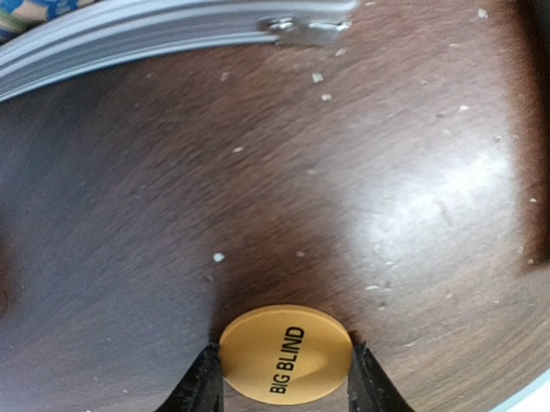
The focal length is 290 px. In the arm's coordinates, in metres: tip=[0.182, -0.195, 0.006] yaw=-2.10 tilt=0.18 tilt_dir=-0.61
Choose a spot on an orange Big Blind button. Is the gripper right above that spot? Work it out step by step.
Orange Big Blind button: at (285, 354)
Going straight down, the gripper lands at: (285, 361)
Offset right in the image ≈ 0.000 m
Offset up in the image ≈ 0.007 m
Image right, in the arm's axes = (cos(yaw), sin(yaw)) = (cos(-2.10), sin(-2.10)) = (-0.505, -0.863)
Image up, in the arm's axes = (-sin(yaw), cos(yaw)) = (0.863, -0.505)
Move = offset right × image right + offset up × image up = 0.000 × (-0.505, -0.863) + 0.007 × (0.863, -0.505) = (0.006, -0.004) m
Goal = tip + move = (0.182, -0.195) + (0.006, -0.004) = (0.188, -0.199) m
Distance to move = √(0.006² + (-0.004)²) = 0.007 m
Lined up (within 0.02 m)? 0.007 < 0.02, so yes
